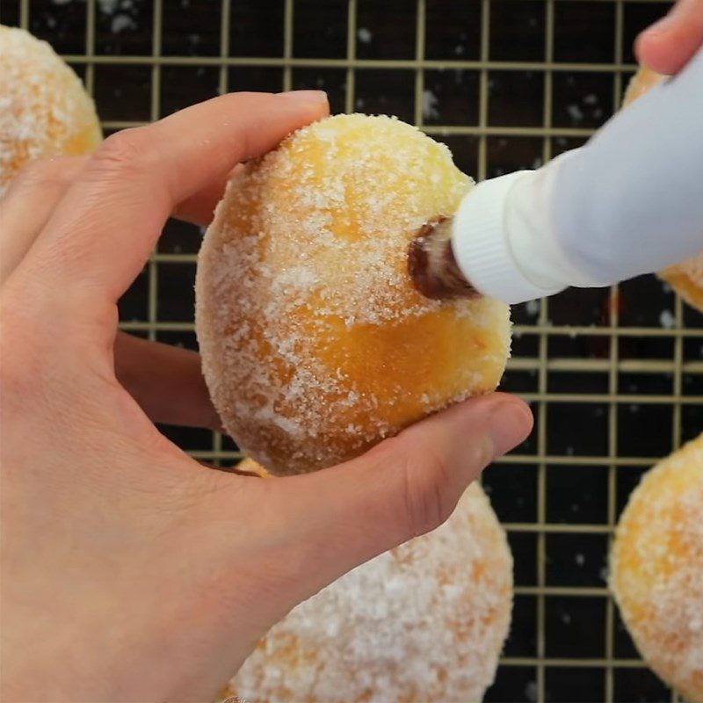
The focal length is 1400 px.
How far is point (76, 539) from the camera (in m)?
0.285
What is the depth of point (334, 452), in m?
0.306
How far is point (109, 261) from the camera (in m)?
0.294
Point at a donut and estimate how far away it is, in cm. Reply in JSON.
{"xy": [335, 296], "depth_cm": 29.4}
